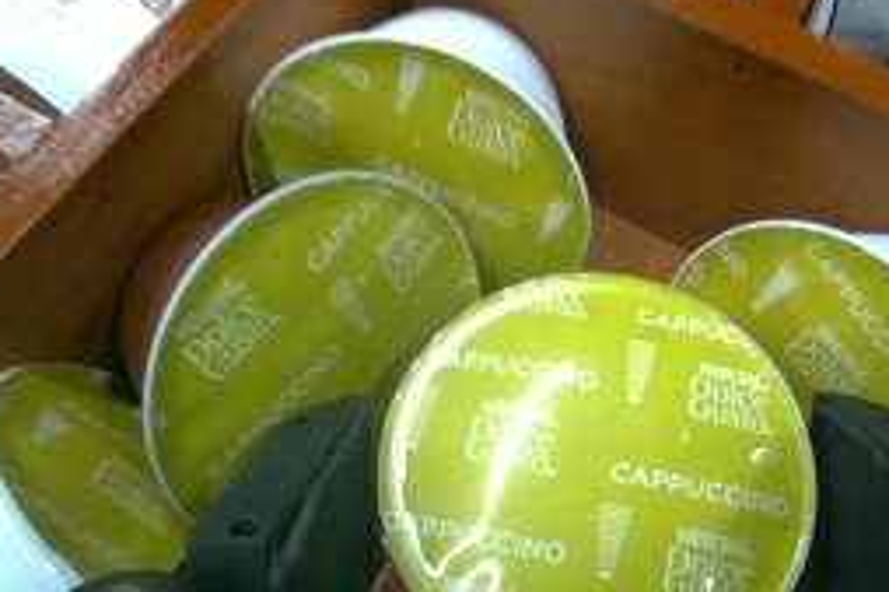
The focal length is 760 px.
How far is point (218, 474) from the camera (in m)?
0.091
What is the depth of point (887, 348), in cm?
9.3
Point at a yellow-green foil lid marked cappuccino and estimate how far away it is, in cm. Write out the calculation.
Pixel: (596, 481)
Endpoints: (383, 486), (813, 486)
Span in the image = 813 - 383 = 430 px
True span ~ 4.7 cm
Distance = focal length * true span / span in the image = 760 * 4.7 / 430 = 8.3 cm
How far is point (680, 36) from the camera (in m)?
0.106
